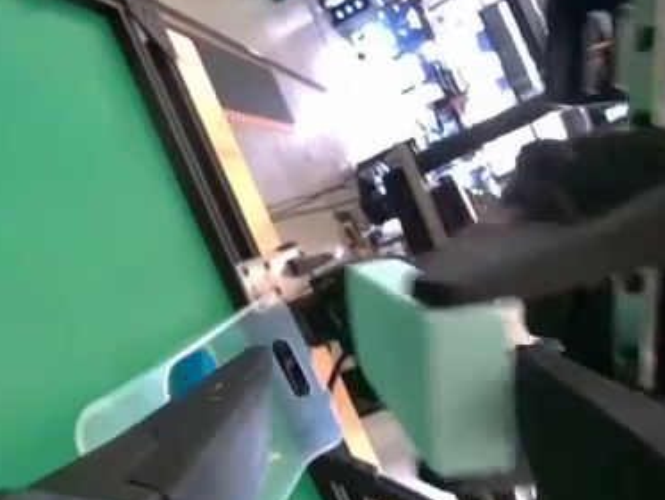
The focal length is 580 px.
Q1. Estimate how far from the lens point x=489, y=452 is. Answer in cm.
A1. 10 centimetres

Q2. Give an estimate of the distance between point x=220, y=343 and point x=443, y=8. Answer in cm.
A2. 458 centimetres

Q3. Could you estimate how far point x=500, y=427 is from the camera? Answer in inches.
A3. 4 inches

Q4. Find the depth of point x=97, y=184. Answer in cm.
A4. 47 centimetres

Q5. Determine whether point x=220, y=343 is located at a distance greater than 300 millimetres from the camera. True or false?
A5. true

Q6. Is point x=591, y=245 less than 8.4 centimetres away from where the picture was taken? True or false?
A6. false

